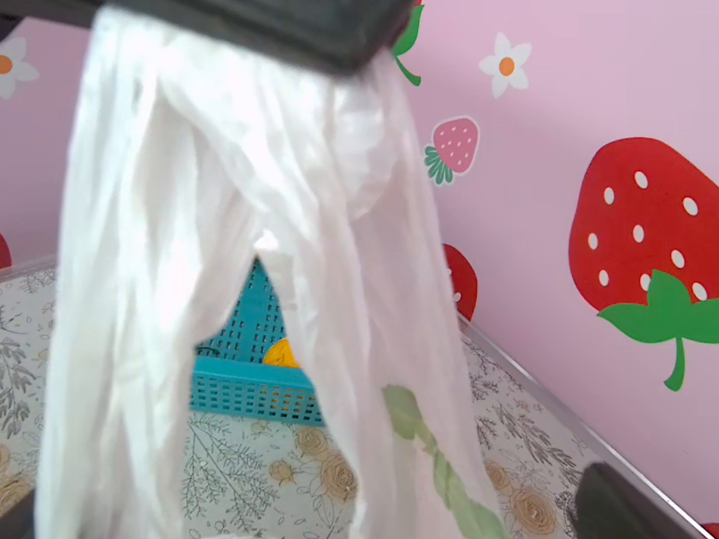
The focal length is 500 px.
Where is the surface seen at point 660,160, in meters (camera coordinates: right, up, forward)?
(0.272, 0.095, 0.462)

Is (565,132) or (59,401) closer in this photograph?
(59,401)

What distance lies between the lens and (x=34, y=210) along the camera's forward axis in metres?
0.58

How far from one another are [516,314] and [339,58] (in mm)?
600

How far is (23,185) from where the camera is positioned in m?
0.56

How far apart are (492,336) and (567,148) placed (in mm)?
243

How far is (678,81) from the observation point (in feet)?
1.42

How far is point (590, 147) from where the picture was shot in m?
0.50

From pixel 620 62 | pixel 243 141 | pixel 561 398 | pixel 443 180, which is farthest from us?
pixel 443 180

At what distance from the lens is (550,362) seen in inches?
23.89

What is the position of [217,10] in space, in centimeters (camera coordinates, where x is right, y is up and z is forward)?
(-1.7, 3.0, 5.8)

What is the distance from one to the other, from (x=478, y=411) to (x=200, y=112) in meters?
0.53

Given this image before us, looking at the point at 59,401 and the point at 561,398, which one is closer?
the point at 59,401

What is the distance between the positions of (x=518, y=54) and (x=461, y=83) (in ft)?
0.26

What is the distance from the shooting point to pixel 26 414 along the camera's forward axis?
0.44 metres

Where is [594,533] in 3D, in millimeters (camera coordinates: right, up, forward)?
(40, -42, 95)

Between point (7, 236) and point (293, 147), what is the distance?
2.178 feet

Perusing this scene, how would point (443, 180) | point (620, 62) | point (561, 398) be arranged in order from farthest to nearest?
point (443, 180) > point (561, 398) > point (620, 62)

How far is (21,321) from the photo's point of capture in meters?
0.51

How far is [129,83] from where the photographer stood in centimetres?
6.2

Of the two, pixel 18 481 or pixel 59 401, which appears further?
pixel 18 481

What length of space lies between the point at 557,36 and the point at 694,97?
13.6 cm

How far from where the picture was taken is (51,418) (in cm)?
7.5
